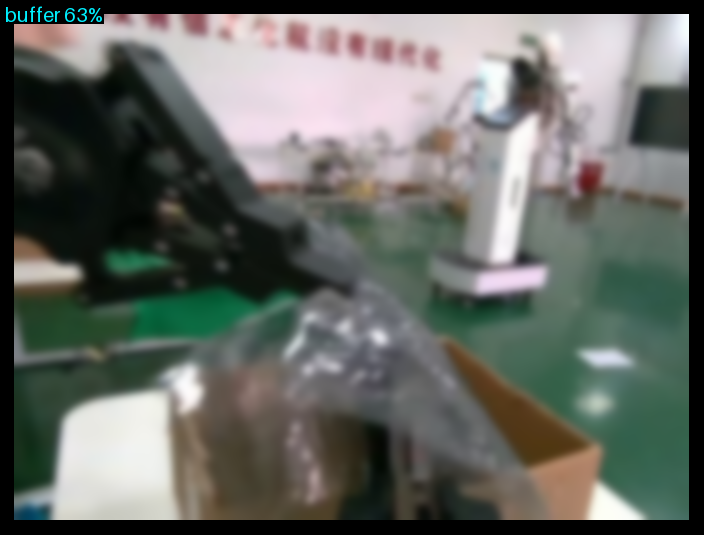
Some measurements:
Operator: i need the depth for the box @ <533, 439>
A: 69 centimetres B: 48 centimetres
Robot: B
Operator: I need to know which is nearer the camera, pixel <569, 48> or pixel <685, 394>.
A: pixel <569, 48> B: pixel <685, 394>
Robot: B
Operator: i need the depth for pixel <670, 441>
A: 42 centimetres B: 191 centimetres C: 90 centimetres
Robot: B
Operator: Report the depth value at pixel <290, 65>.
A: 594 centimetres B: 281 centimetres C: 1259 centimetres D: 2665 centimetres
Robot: A
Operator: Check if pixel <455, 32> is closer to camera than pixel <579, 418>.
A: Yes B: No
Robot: B
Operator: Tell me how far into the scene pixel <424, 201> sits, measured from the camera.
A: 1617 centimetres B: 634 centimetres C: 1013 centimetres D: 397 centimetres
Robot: B
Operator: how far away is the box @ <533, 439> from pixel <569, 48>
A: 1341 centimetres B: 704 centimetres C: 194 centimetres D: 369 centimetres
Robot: B
